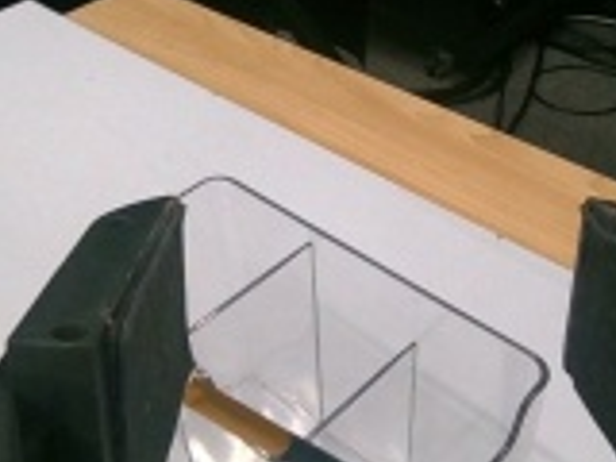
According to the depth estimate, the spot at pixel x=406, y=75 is 168.5 cm from the camera.
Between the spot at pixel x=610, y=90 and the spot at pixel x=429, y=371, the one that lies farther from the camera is the spot at pixel x=610, y=90.
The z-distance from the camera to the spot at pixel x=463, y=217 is 41.0 cm.
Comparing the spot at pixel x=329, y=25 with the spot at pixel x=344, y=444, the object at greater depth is the spot at pixel x=329, y=25.
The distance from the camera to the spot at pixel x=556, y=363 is 33.6 cm.
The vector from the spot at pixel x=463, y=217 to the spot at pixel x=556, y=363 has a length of 9.8 cm.
